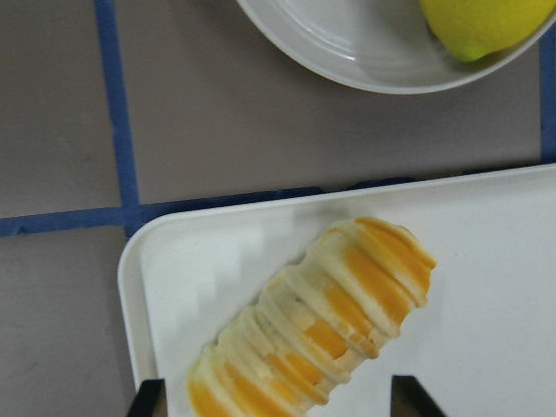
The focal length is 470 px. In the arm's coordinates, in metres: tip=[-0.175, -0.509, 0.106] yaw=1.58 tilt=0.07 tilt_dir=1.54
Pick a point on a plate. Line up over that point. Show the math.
Plate: pixel (364, 36)
Where the gripper would land: (256, 329)
Error right in the image ~ 0.060 m
Error up in the image ~ 0.145 m
Image right, in the arm's axes = (cos(yaw), sin(yaw)) = (cos(1.58), sin(1.58)) = (-0.009, 1.000)
Image up, in the arm's axes = (-sin(yaw), cos(yaw)) = (-1.000, -0.009)
Move = error right * image right + error up * image up = 0.060 * (-0.009, 1.000) + 0.145 * (-1.000, -0.009) = (-0.146, 0.059) m
New position = tip + move = (-0.175, -0.509) + (-0.146, 0.059) = (-0.321, -0.450) m
Distance to move = sqrt((-0.146)**2 + 0.059**2) = 0.157 m
Lined up before moving (within 0.02 m)? 0.157 >= 0.02, so no
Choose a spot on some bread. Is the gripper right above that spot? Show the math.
Bread: pixel (324, 317)
Where the gripper would land: (256, 329)
Error right in the image ~ 0.030 m
Error up in the image ~ 0.009 m
Image right, in the arm's axes = (cos(yaw), sin(yaw)) = (cos(1.58), sin(1.58)) = (-0.009, 1.000)
Image up, in the arm's axes = (-sin(yaw), cos(yaw)) = (-1.000, -0.009)
Move = error right * image right + error up * image up = 0.030 * (-0.009, 1.000) + 0.009 * (-1.000, -0.009) = (-0.009, 0.030) m
New position = tip + move = (-0.175, -0.509) + (-0.009, 0.030) = (-0.184, -0.479) m
Distance to move = sqrt((-0.009)**2 + 0.030**2) = 0.031 m
Lined up (within 0.02 m)? 0.031 >= 0.02, so no
